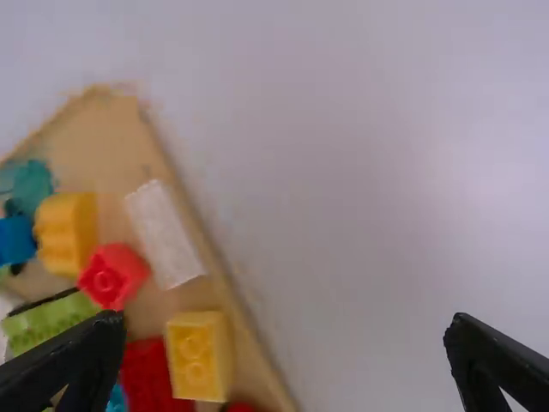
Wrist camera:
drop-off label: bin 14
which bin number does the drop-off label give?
the label says bin 14.
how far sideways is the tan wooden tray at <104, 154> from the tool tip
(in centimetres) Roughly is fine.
left 12
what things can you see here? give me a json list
["tan box or tray", "yellow blocks", "red blocks", "green block", "blue block", "teal block", "white block", "black gripper fingers"]
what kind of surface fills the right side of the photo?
a plain pale surface
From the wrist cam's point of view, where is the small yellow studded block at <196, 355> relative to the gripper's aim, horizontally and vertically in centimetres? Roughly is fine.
left 5 and down 9
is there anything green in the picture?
yes, there's a green block.
